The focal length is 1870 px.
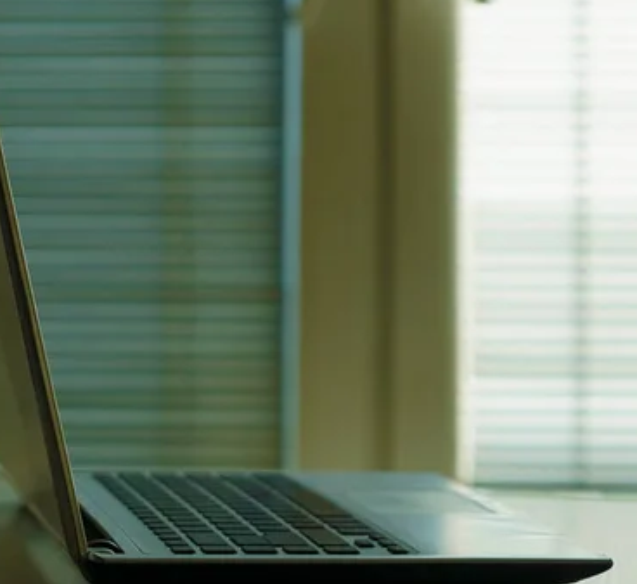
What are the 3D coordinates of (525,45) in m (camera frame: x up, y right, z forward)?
(0.28, 0.24, 2.12)

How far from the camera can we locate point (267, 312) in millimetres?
2169

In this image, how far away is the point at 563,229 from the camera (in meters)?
2.12

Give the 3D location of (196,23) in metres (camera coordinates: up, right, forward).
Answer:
(0.31, -0.14, 2.17)

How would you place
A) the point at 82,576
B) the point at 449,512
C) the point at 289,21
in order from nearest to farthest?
the point at 82,576 → the point at 449,512 → the point at 289,21

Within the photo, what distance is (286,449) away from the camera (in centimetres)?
215

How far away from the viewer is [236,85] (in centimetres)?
217

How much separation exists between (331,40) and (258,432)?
0.46 m

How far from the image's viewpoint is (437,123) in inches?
82.6

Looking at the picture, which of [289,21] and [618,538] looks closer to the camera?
[618,538]

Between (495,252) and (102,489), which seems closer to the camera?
(102,489)

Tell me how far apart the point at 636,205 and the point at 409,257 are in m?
0.27

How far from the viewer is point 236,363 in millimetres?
2181

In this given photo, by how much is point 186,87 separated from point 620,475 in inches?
26.5

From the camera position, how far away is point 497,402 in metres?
2.13

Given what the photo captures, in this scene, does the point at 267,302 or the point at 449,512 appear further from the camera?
the point at 267,302

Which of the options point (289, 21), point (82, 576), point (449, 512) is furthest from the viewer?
point (289, 21)

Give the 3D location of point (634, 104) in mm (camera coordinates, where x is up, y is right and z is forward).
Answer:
(213, 360, 2113)

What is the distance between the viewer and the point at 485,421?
213cm

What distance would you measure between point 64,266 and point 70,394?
149 mm

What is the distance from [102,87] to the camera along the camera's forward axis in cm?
218

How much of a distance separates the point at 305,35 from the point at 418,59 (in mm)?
130

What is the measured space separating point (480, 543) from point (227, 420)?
141 centimetres
